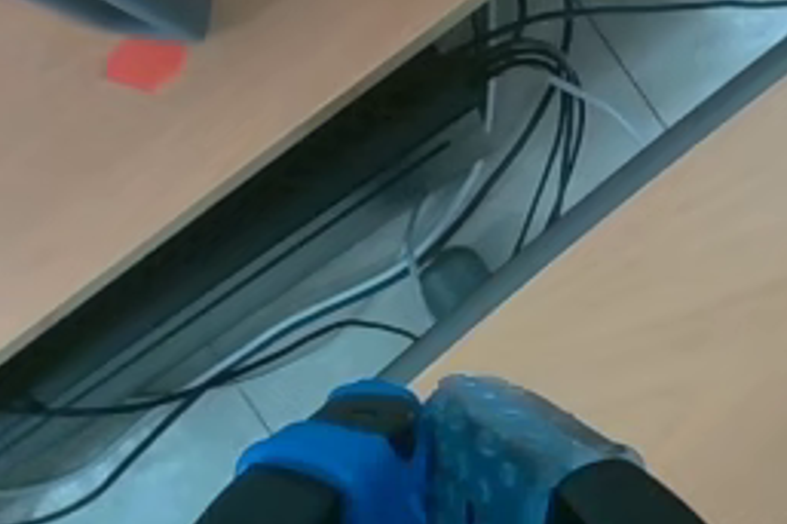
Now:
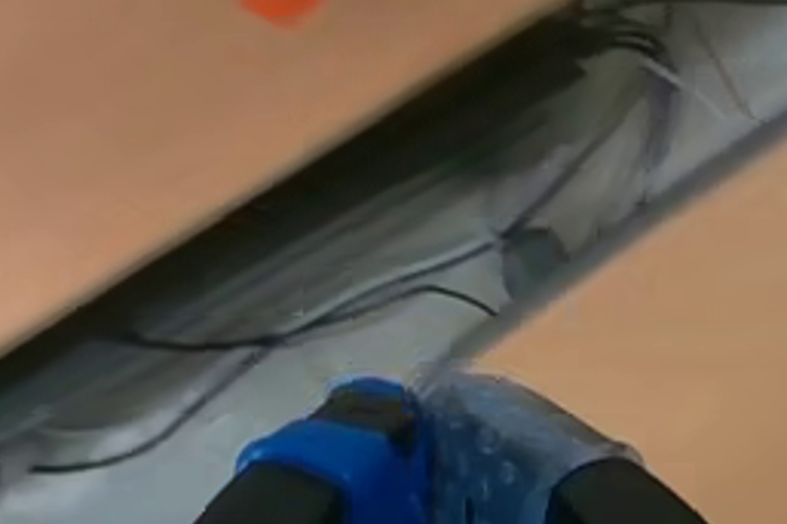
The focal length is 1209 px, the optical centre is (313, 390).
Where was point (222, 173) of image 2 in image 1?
[100, 245]
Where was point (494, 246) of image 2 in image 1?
[411, 272]
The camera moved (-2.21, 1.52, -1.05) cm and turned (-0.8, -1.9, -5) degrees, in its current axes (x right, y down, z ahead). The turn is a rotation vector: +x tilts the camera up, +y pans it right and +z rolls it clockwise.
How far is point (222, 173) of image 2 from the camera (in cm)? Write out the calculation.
In image 1: (100, 245)
Lens distortion: small
Without the rotation = (100, 245) rotated by (0.8, 1.9, 5) degrees = (155, 212)
Disparity in x = 155 − 222 = -67 px
Pixels from centre = 155 − 313 = -158 px
Depth = (focal length × move right − pixels from centre × move ahead) / disparity = (1209 × (-2.21) − (-158) × (-1.05)) / (-67) = (-2671.89 − 165.9) / (-67) = -2837.79 / (-67) = 42.4 cm
